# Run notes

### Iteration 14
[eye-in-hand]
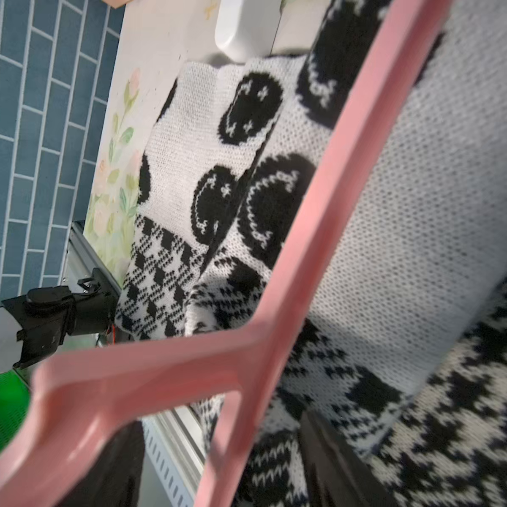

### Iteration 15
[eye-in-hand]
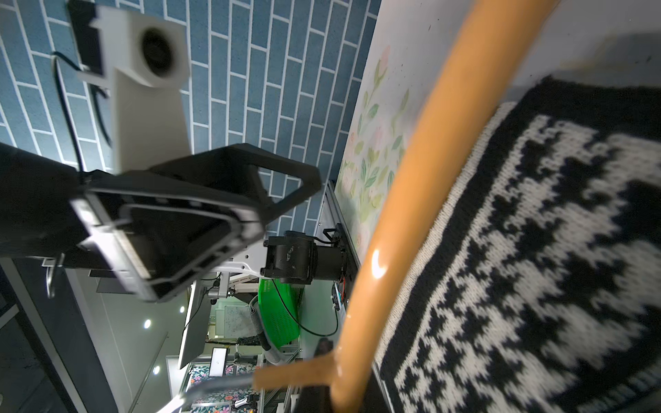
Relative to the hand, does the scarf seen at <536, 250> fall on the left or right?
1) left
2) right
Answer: 2) right
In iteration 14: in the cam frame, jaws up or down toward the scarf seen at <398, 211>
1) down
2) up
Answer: 2) up
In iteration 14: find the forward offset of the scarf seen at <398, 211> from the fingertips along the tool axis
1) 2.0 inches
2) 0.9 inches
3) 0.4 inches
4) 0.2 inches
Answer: 1) 2.0 inches
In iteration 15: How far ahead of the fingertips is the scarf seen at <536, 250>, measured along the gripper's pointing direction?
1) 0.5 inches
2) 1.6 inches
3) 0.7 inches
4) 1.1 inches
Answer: 2) 1.6 inches
